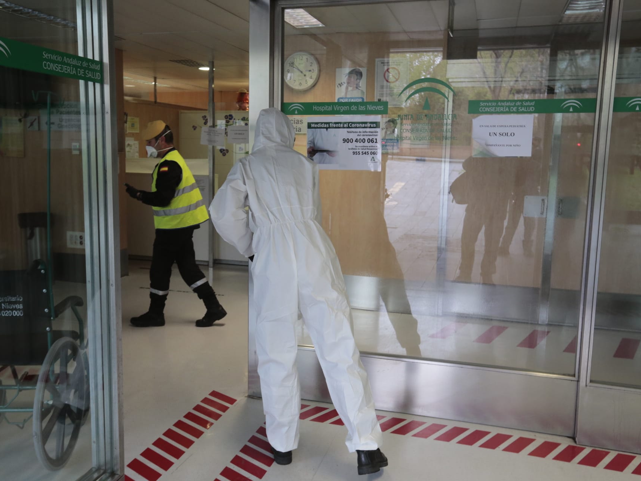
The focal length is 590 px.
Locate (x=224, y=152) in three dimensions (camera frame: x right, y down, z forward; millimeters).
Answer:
(-1137, -1049, 6957)

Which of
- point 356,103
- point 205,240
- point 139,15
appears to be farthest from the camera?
point 205,240

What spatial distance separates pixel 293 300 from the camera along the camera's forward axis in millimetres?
2498

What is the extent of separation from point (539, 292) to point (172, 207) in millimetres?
2636

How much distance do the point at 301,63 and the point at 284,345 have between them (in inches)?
60.8

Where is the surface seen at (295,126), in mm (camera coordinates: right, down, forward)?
(-139, -627, 3236)

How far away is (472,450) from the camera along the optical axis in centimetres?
277

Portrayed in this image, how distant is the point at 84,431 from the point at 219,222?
983mm

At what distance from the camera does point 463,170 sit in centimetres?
312

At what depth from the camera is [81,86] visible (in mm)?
2005

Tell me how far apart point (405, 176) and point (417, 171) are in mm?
71

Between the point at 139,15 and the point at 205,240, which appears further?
the point at 205,240

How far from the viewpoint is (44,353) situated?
2.06 m

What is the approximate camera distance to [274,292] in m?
2.49

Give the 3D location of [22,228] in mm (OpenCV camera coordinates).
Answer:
(-1017, -42, 1982)

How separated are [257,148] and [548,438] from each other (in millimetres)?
1988

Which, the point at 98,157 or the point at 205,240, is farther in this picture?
the point at 205,240

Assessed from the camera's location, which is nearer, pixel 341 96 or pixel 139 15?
pixel 341 96

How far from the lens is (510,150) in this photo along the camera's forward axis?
3032 mm

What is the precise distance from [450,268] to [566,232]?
60 centimetres

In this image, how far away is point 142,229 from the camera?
7.01 metres

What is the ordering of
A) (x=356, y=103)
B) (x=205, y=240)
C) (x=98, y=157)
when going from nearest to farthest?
(x=98, y=157) < (x=356, y=103) < (x=205, y=240)

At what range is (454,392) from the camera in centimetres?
308
